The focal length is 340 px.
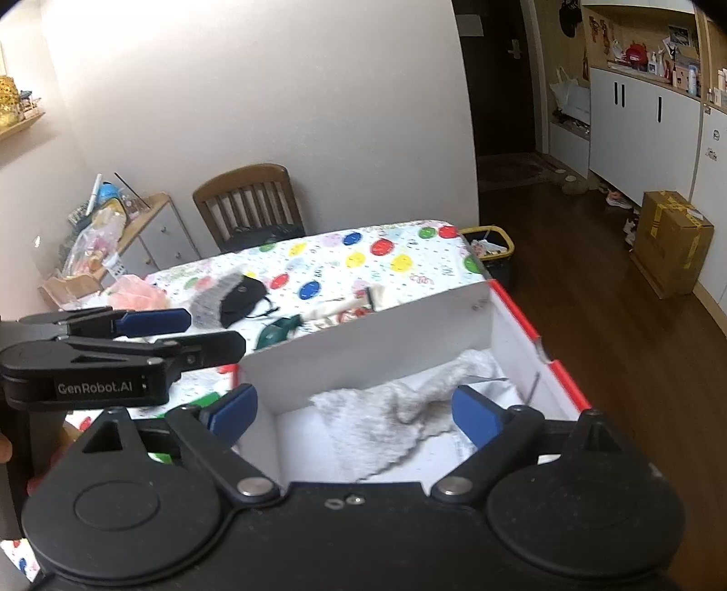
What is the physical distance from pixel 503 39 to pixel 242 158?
91.60 inches

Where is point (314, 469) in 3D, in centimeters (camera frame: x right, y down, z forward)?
(-4.3, 16.2, 31.5)

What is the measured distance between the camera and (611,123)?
4.591ft

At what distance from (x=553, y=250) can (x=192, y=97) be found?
1815mm

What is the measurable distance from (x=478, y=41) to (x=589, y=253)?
184.2 cm

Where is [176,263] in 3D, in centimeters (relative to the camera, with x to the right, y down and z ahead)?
(-73.4, -18.9, 123.4)

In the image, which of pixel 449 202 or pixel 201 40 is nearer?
pixel 201 40

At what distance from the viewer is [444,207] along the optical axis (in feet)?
4.32

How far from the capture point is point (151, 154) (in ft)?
3.56

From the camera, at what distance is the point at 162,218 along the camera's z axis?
1.16 metres

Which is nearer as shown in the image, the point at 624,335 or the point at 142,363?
the point at 142,363

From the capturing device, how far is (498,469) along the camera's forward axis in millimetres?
65

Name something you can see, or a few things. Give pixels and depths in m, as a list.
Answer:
- fluffy white cloth [400,409]: 0.313 m

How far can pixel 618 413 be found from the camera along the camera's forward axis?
87.4cm

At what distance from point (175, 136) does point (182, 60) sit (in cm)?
31.2

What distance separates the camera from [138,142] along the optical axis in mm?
1041

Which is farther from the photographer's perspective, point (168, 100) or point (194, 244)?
point (194, 244)

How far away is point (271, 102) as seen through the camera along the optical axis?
3.322 feet
